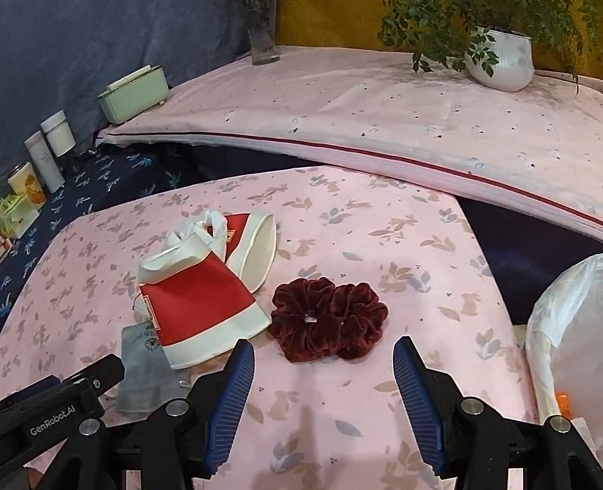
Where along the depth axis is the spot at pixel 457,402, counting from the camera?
7.1 cm
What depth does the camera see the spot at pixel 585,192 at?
24.9 cm
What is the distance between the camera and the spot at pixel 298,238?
31.8 cm
